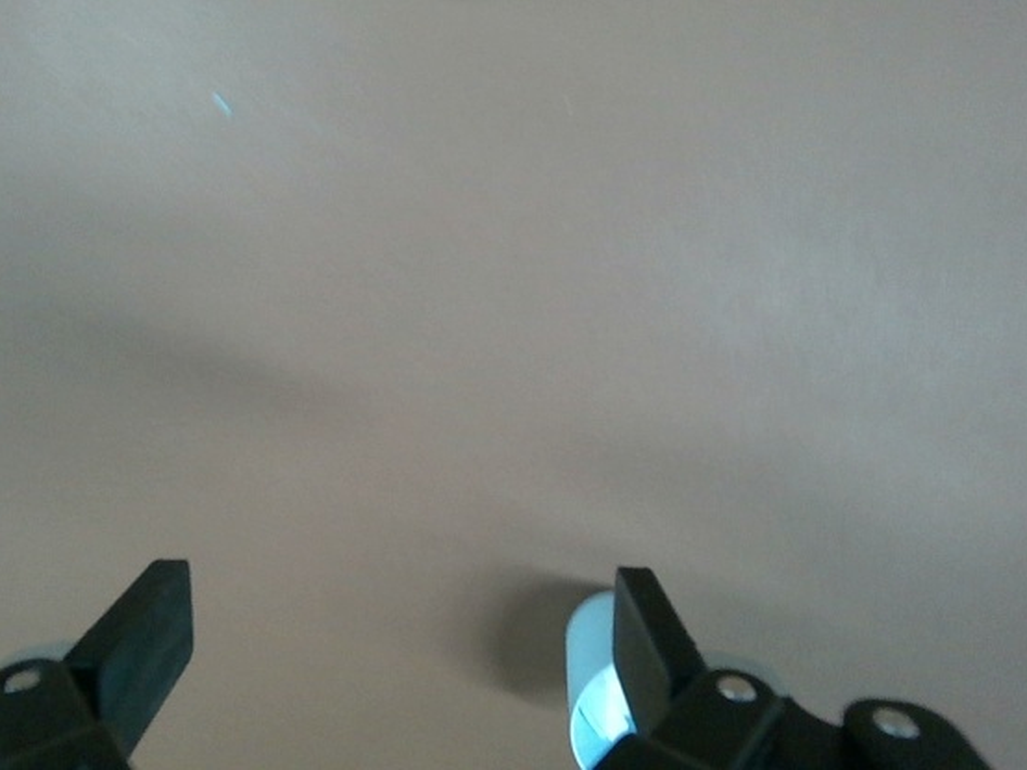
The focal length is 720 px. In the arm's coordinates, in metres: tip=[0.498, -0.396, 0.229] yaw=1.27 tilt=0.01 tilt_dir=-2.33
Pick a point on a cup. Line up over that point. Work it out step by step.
Cup: at (592, 683)
Spot straight below the gripper: (435, 411)
Error right in the picture ≈ 0.070 m
Error up in the picture ≈ -0.107 m
Picture right, in the arm's axes = (cos(yaw), sin(yaw)) = (cos(1.27), sin(1.27)) = (0.296, 0.955)
Picture up, in the arm's axes = (-sin(yaw), cos(yaw)) = (-0.955, 0.296)
Move = error right * picture right + error up * picture up = 0.070 * (0.296, 0.955) + (-0.107) * (-0.955, 0.296) = (0.123, 0.035) m
Goal = tip + move = (0.498, -0.396) + (0.123, 0.035) = (0.621, -0.361) m
Length of the move = sqrt(0.123^2 + 0.035^2) = 0.128 m
Lined up before moving (within 0.02 m)? 0.128 >= 0.02, so no
